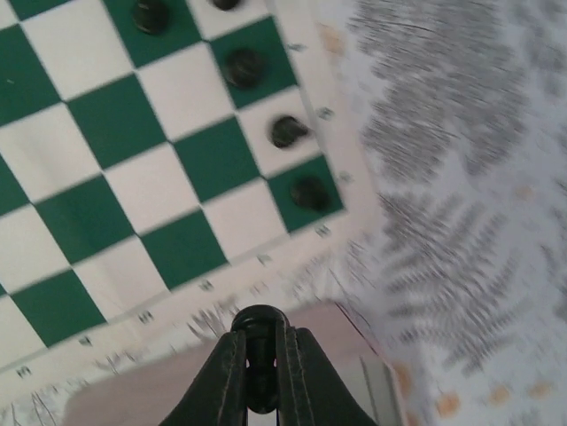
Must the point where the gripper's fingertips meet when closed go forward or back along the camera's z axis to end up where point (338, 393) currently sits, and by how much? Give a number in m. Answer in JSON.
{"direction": "back", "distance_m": 0.033}

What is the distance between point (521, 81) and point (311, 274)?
16.9cm

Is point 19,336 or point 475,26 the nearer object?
point 19,336

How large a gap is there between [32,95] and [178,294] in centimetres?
12.3

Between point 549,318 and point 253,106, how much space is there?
0.863 ft

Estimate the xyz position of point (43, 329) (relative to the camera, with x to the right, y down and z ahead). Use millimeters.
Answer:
(-130, 63, 197)

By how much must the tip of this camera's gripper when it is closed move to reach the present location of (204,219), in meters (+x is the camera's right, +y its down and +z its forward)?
(-0.039, -0.031, 0.110)

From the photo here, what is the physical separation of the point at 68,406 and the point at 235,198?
0.512 ft

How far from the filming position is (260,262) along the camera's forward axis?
8.63 inches

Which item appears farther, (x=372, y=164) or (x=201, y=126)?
(x=372, y=164)

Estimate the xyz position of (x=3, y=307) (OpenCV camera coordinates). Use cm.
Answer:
(-14.7, 5.0, 18.9)

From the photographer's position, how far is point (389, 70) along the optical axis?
0.211 meters

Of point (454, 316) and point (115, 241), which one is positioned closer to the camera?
point (115, 241)

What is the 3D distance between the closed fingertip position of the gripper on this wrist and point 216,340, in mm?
142

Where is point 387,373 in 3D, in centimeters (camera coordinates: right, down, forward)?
(5.1, 7.8, 18.8)

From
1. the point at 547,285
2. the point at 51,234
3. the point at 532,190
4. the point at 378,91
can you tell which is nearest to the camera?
the point at 51,234

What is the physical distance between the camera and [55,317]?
19.7 centimetres

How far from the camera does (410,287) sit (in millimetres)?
250

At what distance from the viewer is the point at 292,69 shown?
0.648ft

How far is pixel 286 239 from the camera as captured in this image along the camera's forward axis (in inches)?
8.64

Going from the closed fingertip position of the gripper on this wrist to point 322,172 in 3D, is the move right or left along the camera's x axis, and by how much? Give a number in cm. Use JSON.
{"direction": "right", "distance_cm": 2.5}

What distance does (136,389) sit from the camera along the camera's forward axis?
0.688ft

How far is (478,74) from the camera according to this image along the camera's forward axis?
225mm

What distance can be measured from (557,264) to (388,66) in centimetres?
18.9

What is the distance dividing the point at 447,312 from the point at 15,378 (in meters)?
0.268

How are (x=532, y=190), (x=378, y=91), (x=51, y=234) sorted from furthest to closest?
(x=532, y=190), (x=378, y=91), (x=51, y=234)

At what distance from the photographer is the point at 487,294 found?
0.267m
